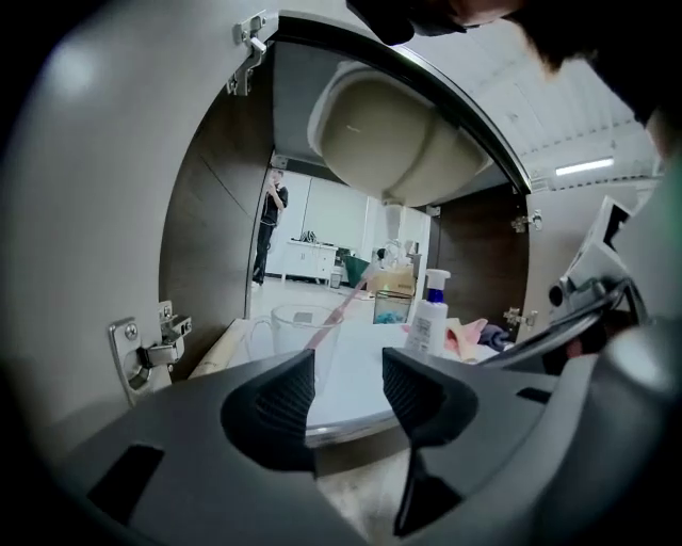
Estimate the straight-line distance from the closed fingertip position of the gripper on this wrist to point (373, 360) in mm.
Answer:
191

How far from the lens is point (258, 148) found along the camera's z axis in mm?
296

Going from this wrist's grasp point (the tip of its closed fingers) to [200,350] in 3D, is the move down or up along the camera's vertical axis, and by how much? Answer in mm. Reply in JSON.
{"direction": "down", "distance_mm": 57}

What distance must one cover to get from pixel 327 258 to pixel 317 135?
9.268ft

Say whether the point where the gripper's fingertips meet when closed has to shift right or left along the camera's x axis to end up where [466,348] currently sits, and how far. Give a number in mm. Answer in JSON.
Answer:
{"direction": "right", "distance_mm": 266}

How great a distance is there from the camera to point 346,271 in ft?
11.909

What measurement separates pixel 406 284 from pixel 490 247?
246.9 cm

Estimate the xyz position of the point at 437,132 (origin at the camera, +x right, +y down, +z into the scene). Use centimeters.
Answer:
(19.2, -28.4, 24.0)

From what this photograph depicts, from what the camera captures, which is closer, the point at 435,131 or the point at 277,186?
the point at 435,131

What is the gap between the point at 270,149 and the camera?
1.304 feet

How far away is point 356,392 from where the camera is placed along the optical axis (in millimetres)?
179

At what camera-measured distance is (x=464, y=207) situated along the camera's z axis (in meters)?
0.557

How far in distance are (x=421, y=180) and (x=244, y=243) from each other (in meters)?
0.463

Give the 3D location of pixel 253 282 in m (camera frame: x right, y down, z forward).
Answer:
(-1.182, 0.141, 1.940)

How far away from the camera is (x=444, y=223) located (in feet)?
2.147

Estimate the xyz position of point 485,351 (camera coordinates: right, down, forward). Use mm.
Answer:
(347, 196, 294)

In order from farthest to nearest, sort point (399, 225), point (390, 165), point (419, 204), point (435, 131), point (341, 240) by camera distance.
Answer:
point (341, 240), point (419, 204), point (399, 225), point (390, 165), point (435, 131)

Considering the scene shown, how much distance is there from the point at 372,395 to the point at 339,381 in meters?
0.049

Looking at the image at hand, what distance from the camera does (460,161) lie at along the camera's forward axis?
0.293 m

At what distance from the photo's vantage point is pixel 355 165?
0.361m

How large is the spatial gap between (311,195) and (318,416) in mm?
4127

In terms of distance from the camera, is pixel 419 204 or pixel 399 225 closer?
pixel 399 225

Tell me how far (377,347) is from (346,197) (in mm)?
4208

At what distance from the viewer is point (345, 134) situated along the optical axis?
0.293 metres

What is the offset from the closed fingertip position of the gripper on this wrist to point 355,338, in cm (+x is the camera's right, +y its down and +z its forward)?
(1.9, 9.9, 23.8)

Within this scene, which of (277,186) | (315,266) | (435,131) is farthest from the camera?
(315,266)

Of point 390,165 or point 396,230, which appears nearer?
point 390,165
